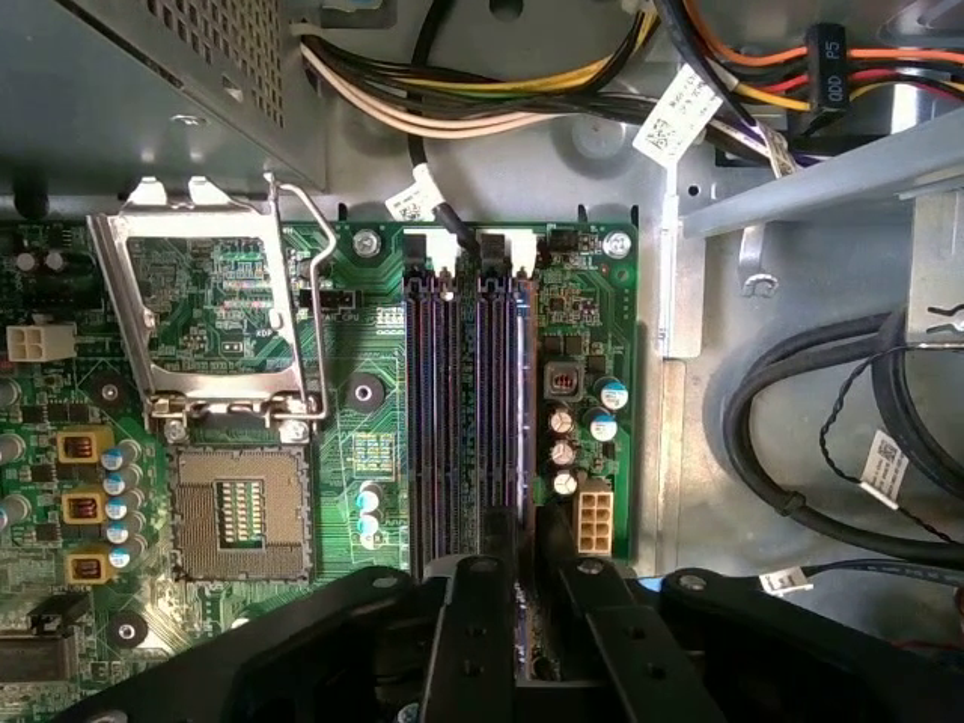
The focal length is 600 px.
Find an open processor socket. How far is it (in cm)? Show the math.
Pixel: (243, 505)
Edges: (173, 514), (308, 514)
Span in pixels = 308 - 173 = 135 px
Physical span ≈ 4.0 cm
Depth = focal length * physical span / span in pixels = 600 * 4.0 / 135 = 17.8 cm
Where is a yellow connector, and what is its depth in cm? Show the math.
Pixel: (595, 521)
Edges: (574, 518), (612, 518)
Span in pixels = 612 - 574 = 38 px
Physical span ≈ 1.1 cm
Depth = focal length * physical span / span in pixels = 600 * 1.1 / 38 = 17.4 cm
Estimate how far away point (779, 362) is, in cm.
18.4
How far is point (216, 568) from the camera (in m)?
0.179
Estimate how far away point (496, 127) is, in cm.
17.3
